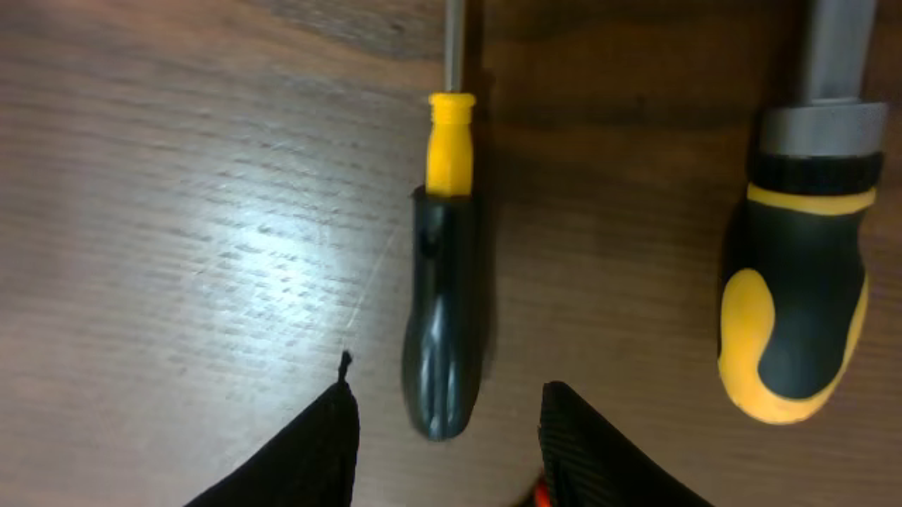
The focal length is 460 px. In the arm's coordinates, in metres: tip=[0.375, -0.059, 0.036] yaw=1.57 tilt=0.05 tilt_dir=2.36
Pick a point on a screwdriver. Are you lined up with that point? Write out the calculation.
Screwdriver: at (794, 303)
Where the gripper would land: (443, 342)
Offset right in the image ≈ 0.082 m
Offset up in the image ≈ 0.016 m
Image right, in the arm's axes = (cos(yaw), sin(yaw)) = (cos(1.57), sin(1.57)) = (0.001, 1.000)
Image up, in the arm's axes = (-sin(yaw), cos(yaw)) = (-1.000, 0.001)
Move = offset right * image right + offset up * image up = 0.082 * (0.001, 1.000) + 0.016 * (-1.000, 0.001) = (-0.016, 0.082) m
New position = tip + move = (0.375, -0.059) + (-0.016, 0.082) = (0.359, 0.023) m
Distance to move = sqrt((-0.016)^2 + 0.082^2) = 0.084 m
Lined up (within 0.02 m)? 0.084 >= 0.02, so no
